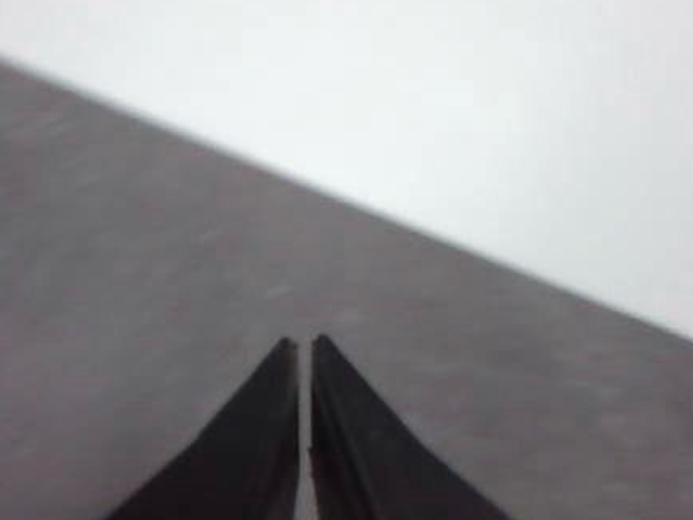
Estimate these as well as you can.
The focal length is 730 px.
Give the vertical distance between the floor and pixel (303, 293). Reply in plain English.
Pixel (303, 293) is 0.000m above the floor.

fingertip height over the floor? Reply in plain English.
The tool tip's height over the floor is 0.261m.

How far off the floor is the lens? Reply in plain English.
The lens's height over the floor is 0.339m.

